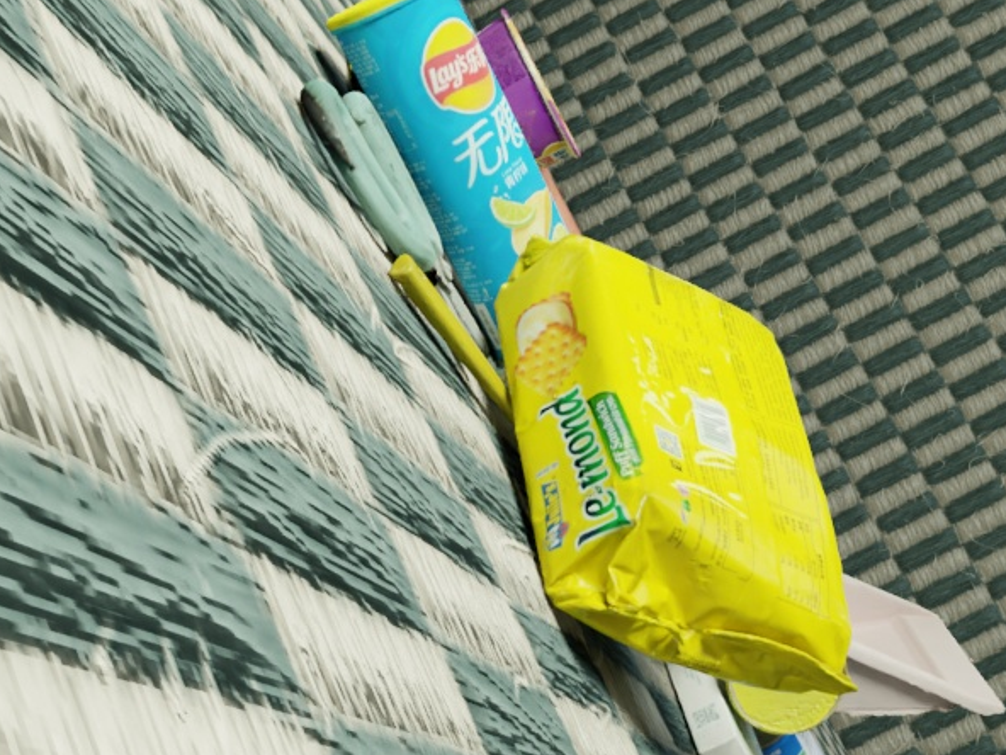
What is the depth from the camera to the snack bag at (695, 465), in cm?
75.5
